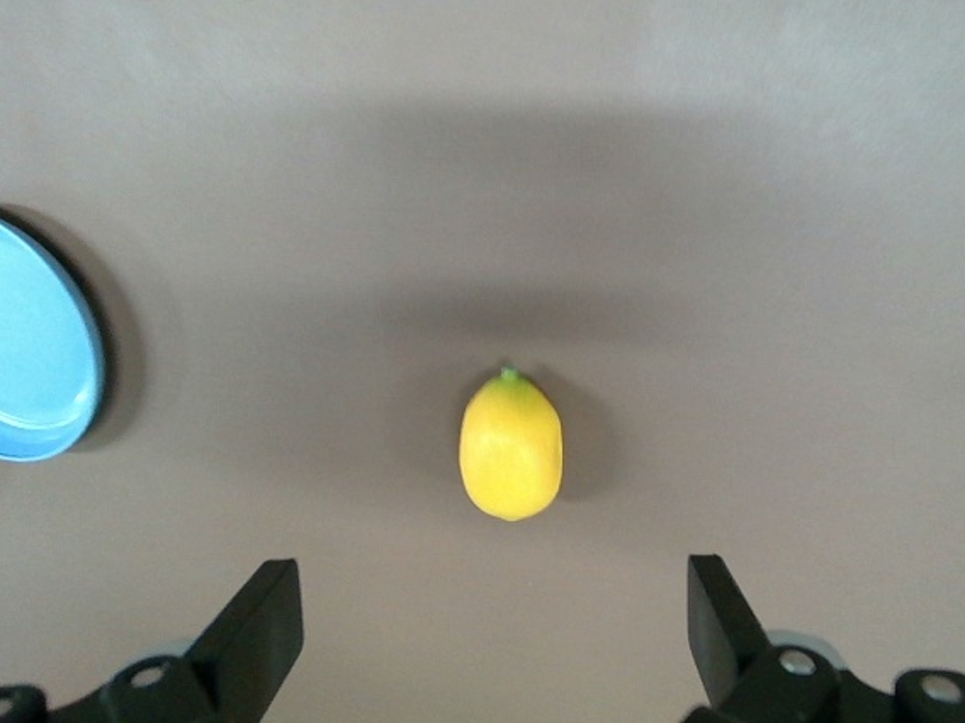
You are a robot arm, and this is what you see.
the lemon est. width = 6.0 cm
